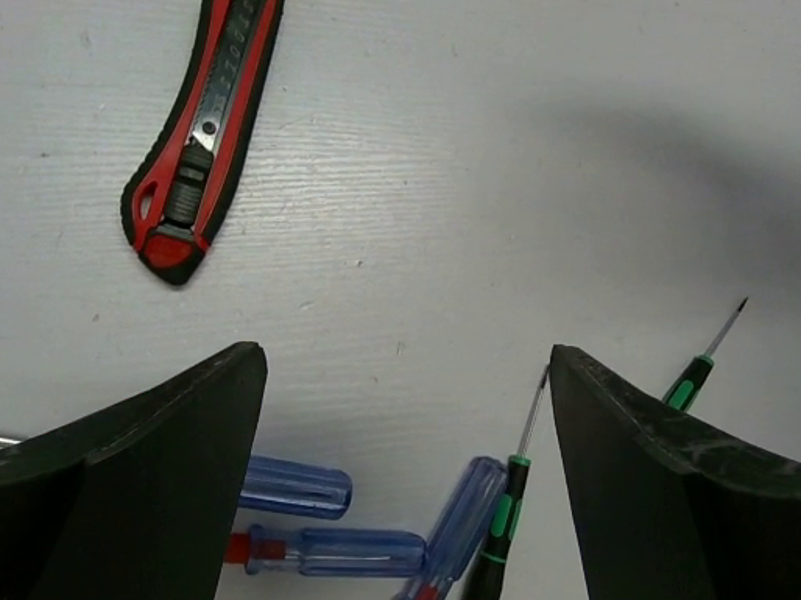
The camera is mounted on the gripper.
When shrinking the frame from the right edge only, which survives the crop longest, the red-and-black knife at (179, 192) or the black-green screwdriver at (681, 395)?
A. the red-and-black knife
B. the black-green screwdriver
Answer: A
Pulling a string tight with the red-and-black knife at (179, 192) as the anchor and the black-green screwdriver at (681, 395) as the far end, which way does it stretch in the image, right or left?
A. left
B. right
Answer: B
